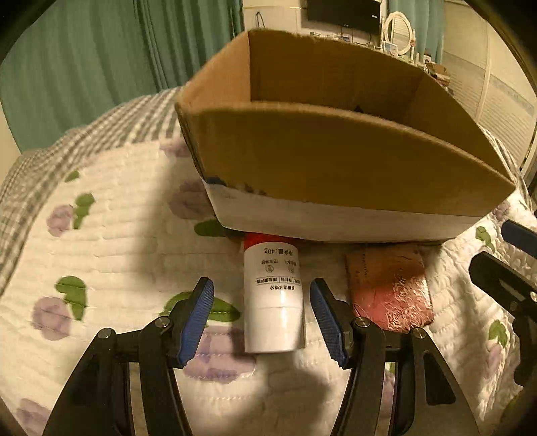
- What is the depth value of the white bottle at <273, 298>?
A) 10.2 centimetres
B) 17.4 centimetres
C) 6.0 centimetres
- A
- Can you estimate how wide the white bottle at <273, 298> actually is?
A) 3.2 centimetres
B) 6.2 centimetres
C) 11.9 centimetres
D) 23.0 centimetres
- A
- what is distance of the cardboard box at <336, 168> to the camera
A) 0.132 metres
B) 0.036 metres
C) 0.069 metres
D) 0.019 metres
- C
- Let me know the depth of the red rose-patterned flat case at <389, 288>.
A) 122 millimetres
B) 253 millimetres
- A
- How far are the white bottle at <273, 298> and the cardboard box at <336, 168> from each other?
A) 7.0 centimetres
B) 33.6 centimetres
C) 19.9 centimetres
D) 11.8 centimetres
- A
